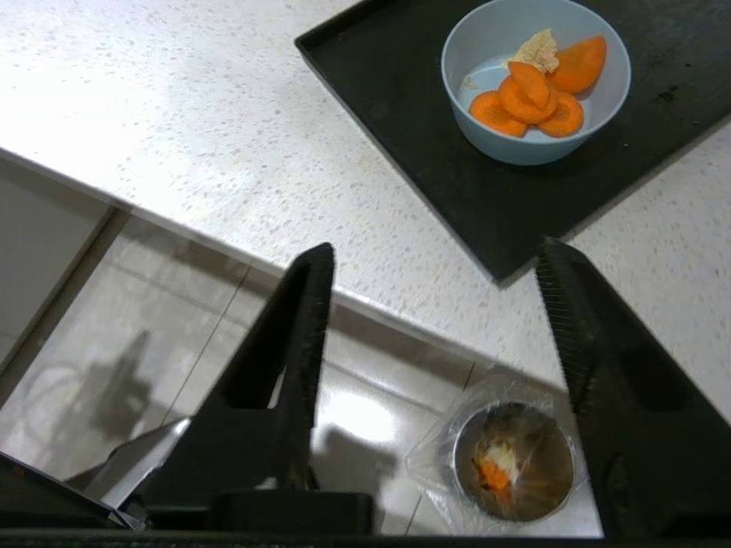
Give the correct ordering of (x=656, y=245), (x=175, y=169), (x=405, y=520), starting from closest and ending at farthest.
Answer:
(x=656, y=245), (x=175, y=169), (x=405, y=520)

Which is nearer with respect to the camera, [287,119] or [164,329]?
[287,119]

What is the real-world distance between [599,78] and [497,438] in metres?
0.758

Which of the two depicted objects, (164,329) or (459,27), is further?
(164,329)

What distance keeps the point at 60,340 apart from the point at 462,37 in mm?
1281

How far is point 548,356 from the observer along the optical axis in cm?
29.6

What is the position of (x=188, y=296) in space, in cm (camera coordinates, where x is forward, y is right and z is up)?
(126.5, -43.9, -5.6)

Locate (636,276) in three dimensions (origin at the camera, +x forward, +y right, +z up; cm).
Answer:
(30.6, 17.6, -0.2)

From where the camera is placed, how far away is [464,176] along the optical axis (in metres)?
0.342

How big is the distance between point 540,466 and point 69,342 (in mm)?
1131

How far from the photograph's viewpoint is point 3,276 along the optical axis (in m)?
1.078

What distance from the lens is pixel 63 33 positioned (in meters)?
0.419

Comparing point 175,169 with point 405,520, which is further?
point 405,520

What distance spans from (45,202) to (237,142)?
0.940 m

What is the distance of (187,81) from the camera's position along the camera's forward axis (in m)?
0.392

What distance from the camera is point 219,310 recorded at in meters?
1.243

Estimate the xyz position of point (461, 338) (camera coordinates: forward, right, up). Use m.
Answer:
(0.305, 0.061, -0.040)

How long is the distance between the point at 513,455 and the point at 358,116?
819 mm

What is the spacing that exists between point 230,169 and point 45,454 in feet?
3.718

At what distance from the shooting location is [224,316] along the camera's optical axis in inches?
48.65

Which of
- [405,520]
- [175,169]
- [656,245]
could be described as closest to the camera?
[656,245]

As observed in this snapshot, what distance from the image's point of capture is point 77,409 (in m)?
1.197

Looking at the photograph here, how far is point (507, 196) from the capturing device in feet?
1.093
